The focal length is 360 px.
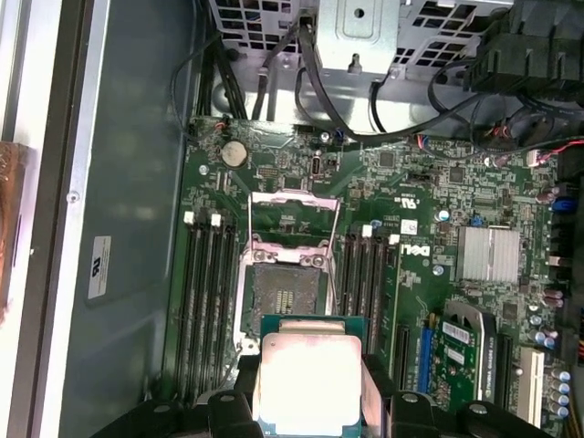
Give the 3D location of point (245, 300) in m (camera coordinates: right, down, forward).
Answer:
(-0.036, 0.061, 0.285)

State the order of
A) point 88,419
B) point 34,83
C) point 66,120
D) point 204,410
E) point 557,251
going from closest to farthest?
1. point 204,410
2. point 66,120
3. point 88,419
4. point 557,251
5. point 34,83

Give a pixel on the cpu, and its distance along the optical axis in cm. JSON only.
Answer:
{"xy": [309, 378], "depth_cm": 15.0}

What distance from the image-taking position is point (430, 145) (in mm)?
294

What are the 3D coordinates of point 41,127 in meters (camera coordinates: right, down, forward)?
(-0.218, -0.084, 0.313)

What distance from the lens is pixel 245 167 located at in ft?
0.956

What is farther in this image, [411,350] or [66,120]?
[411,350]

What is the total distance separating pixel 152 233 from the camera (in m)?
0.246

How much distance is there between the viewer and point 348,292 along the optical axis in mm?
285

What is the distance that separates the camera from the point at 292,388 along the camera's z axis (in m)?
0.150

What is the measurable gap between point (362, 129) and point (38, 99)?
0.932 feet

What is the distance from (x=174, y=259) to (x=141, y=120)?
0.116 m

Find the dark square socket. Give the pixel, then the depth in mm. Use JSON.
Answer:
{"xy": [287, 292], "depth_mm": 285}

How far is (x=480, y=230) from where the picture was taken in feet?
0.924

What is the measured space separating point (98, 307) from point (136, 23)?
150 millimetres

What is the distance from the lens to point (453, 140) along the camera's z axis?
0.296 m

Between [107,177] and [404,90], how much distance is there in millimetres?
248

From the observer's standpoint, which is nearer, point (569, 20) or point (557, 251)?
point (569, 20)

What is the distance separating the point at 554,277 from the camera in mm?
288
